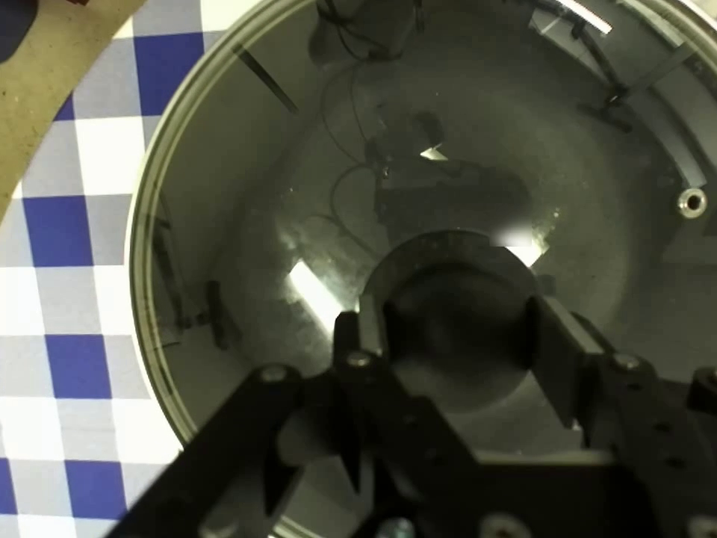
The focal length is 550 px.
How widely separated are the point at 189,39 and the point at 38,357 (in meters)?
0.224

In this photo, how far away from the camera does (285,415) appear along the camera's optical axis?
0.107 metres

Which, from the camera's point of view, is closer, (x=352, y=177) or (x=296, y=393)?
(x=296, y=393)

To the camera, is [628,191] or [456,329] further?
[628,191]

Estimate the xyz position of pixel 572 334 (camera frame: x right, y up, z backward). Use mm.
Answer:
(56, -17, -143)

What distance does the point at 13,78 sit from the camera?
3.555 ft

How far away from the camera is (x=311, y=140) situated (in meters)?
0.286

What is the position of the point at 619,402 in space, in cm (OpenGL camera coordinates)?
(5.1, -2.6, -10.7)

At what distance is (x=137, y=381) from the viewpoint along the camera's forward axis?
0.350m

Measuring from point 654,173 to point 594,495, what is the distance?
0.213 m

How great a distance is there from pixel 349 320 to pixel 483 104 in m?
0.167

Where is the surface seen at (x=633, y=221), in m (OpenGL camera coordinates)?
(0.136, 0.024, -0.274)

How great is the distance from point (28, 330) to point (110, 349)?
57 mm

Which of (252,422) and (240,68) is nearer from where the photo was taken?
(252,422)

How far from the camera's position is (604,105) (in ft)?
0.850

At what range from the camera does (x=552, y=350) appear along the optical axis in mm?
152

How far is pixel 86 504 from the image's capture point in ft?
1.232

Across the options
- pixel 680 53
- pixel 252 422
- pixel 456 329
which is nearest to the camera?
pixel 252 422

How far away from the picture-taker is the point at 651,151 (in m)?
0.256

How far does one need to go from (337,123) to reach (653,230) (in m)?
0.165

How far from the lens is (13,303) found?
34.9 centimetres

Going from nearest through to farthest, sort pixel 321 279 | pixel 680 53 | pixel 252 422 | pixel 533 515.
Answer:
pixel 533 515
pixel 252 422
pixel 680 53
pixel 321 279
